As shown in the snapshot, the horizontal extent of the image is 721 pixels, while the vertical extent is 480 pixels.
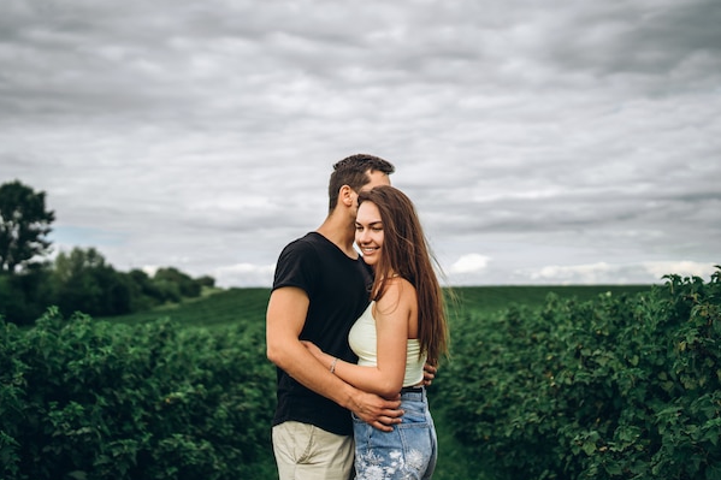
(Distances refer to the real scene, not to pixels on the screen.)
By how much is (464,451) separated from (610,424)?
570cm

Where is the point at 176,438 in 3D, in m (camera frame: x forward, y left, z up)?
(7.08, 1.88, -2.03)

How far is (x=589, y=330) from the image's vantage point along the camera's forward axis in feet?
21.7

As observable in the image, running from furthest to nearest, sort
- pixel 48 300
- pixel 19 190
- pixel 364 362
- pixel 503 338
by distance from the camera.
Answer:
1. pixel 19 190
2. pixel 48 300
3. pixel 503 338
4. pixel 364 362

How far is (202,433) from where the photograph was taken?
328 inches

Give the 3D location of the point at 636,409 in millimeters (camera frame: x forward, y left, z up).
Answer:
(5122, -2020, -1244)

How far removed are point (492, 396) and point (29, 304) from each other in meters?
54.4

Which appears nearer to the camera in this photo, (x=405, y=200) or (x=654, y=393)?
(x=405, y=200)

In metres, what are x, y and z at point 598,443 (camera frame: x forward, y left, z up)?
(5.36, -1.83, -1.56)

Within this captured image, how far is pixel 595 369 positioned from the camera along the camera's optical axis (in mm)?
5802

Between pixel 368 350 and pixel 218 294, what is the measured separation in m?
67.8

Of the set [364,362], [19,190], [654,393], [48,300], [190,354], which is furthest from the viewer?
[19,190]

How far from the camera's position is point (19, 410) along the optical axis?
4943 millimetres

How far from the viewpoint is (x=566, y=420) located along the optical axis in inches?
244

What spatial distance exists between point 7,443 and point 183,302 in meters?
62.9

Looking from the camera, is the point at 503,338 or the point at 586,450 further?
the point at 503,338

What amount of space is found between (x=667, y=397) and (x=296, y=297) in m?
3.25

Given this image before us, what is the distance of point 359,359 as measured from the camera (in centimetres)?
343

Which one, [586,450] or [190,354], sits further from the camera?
[190,354]

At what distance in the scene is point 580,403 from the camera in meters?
5.92

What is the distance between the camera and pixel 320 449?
342 cm

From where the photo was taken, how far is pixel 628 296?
23.4 feet

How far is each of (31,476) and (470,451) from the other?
282 inches
